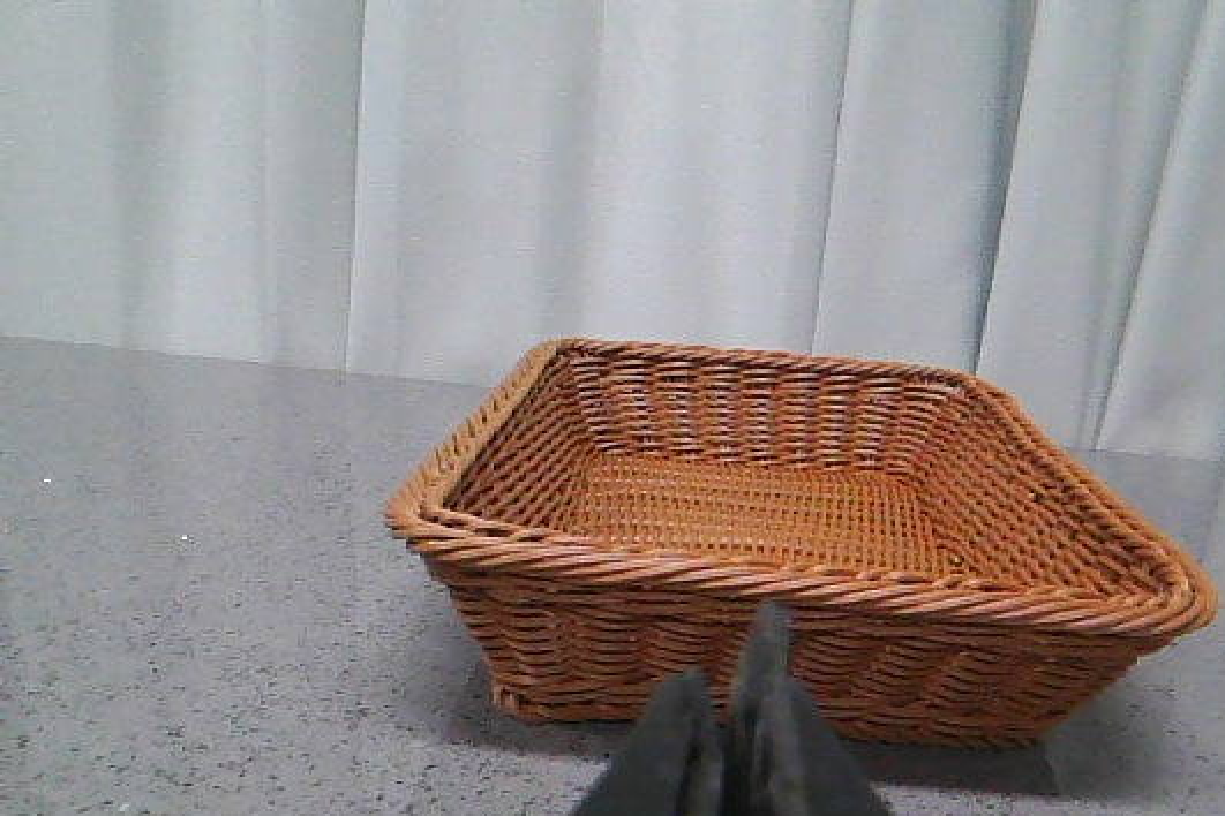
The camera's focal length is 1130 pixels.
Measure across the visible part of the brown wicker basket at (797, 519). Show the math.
Physical size ≈ 24.2 cm
Edge pixels: (385, 518), (1203, 569)
Apparent size = sqrt((1203 - 385)^2 + (569 - 518)^2) = 820 px
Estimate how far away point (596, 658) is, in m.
0.328
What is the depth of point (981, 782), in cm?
34.3
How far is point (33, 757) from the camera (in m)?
0.305
